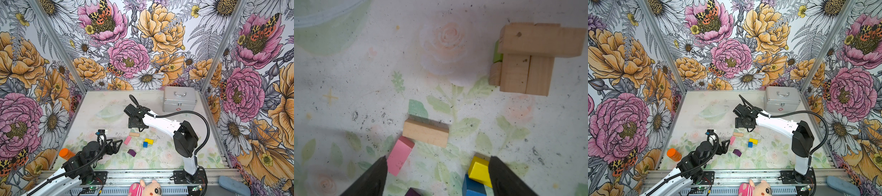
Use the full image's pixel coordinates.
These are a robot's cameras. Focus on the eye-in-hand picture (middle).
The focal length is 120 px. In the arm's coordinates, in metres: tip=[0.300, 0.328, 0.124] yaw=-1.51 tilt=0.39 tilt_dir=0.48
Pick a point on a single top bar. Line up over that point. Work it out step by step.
Single top bar: at (541, 40)
Spot straight below the gripper: (447, 118)
Error right in the image ≈ 0.099 m
Error up in the image ≈ 0.098 m
Image right, in the arm's axes = (cos(yaw), sin(yaw)) = (cos(-1.51), sin(-1.51)) = (0.061, -0.998)
Image up, in the arm's axes = (-sin(yaw), cos(yaw)) = (0.998, 0.061)
Move = error right × image right + error up × image up = 0.099 × (0.061, -0.998) + 0.098 × (0.998, 0.061) = (0.104, -0.093) m
New position = tip + move = (0.300, 0.328) + (0.104, -0.093) = (0.404, 0.235) m
Distance to move = √(0.104² + (-0.093)²) = 0.140 m
Lined up already (within 0.02 m)? 0.140 ≥ 0.02, so no
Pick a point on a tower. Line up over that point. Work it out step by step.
Tower: at (530, 70)
Spot straight below the gripper: (447, 118)
Error right in the image ≈ 0.099 m
Error up in the image ≈ 0.071 m
Image right, in the arm's axes = (cos(yaw), sin(yaw)) = (cos(-1.51), sin(-1.51)) = (0.061, -0.998)
Image up, in the arm's axes = (-sin(yaw), cos(yaw)) = (0.998, 0.061)
Move = error right × image right + error up × image up = 0.099 × (0.061, -0.998) + 0.071 × (0.998, 0.061) = (0.077, -0.094) m
New position = tip + move = (0.300, 0.328) + (0.077, -0.094) = (0.377, 0.234) m
Distance to move = √(0.077² + (-0.094)²) = 0.122 m
Lined up already (within 0.02 m)? 0.122 ≥ 0.02, so no
